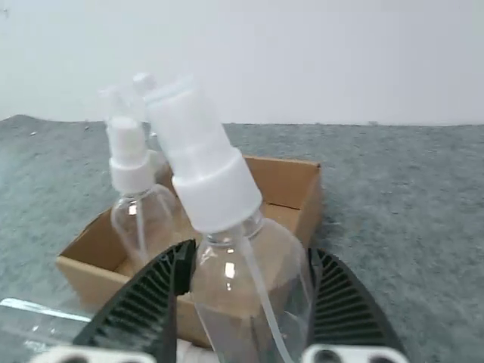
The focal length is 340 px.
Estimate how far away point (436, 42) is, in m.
0.363
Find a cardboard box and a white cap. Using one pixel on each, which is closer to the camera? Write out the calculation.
Cardboard box: pixel (101, 276), depth ~ 22.8 cm
White cap: pixel (217, 190), depth ~ 9.4 cm
Compare the depths: 9.4 < 22.8
Closer to the camera: white cap
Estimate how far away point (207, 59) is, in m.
0.462
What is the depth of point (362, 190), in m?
0.328
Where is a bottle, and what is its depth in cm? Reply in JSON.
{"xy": [252, 287], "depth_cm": 10.6}
